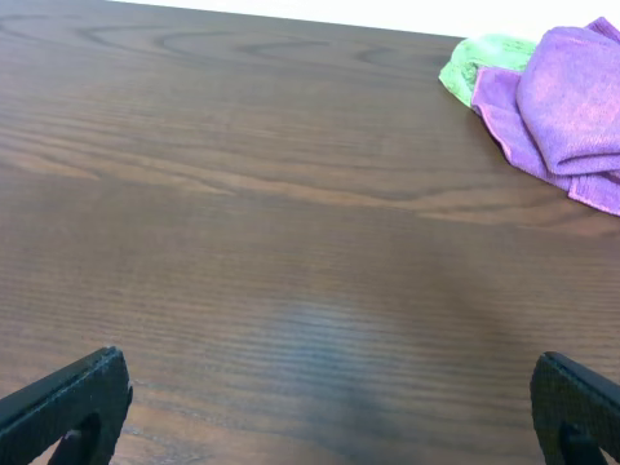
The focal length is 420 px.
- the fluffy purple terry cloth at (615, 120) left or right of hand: Right.
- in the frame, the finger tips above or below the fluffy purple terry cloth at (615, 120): Below.
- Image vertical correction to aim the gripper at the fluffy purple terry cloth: Up.
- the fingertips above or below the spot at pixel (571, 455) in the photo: Above.
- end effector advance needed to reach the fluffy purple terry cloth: 11.0 inches.
